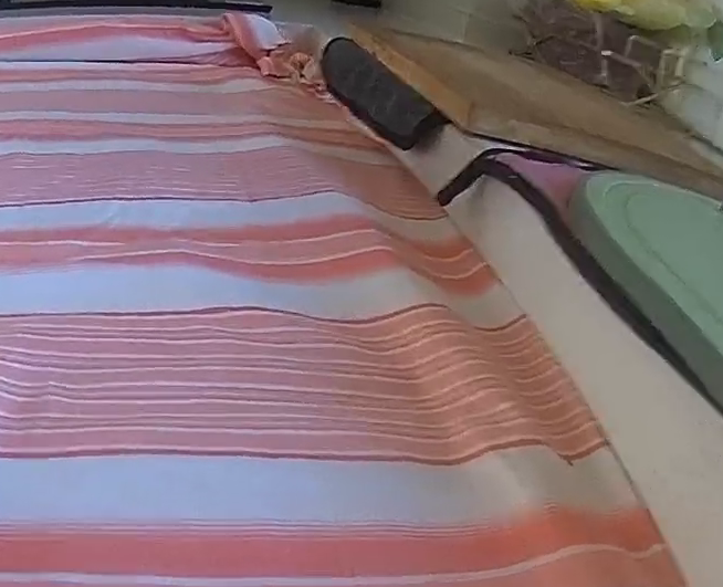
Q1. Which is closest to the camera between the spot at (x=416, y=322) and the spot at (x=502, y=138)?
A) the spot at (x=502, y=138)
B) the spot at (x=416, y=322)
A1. B

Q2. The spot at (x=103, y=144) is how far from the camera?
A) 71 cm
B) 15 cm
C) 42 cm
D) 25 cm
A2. C

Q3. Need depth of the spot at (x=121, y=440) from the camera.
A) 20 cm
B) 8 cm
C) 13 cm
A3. A

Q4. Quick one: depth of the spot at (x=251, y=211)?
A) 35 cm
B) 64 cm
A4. A

